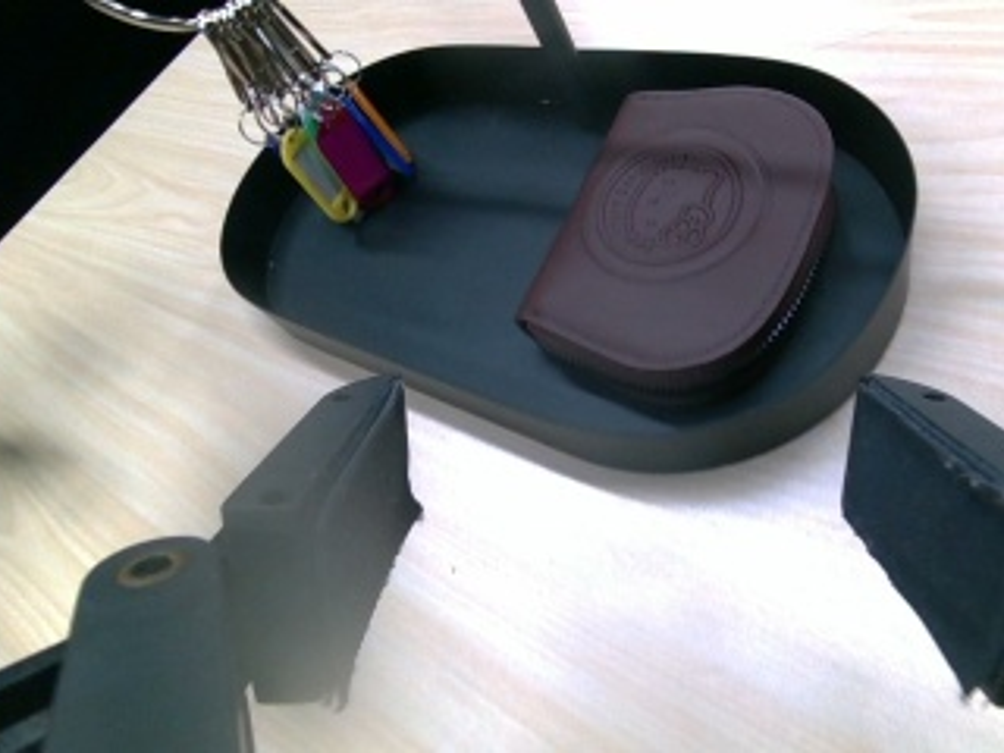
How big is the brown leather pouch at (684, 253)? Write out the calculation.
Actual size: about 11.1 cm
Edges: (618, 386), (766, 91)
Size in the image = sqrt((766 - 618)^2 + (386 - 91)^2) = 330 px
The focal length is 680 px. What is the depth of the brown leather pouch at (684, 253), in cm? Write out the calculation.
Depth = focal length * actual size / size in the image = 680 * 11.1 / 330 = 22.9 cm
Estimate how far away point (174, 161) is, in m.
0.427
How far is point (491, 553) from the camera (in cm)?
21.7
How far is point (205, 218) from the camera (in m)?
0.380
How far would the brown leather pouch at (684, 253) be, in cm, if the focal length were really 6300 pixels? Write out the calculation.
Depth = focal length * actual size / size in the image = 6300 * 11.1 / 330 = 211.9 cm
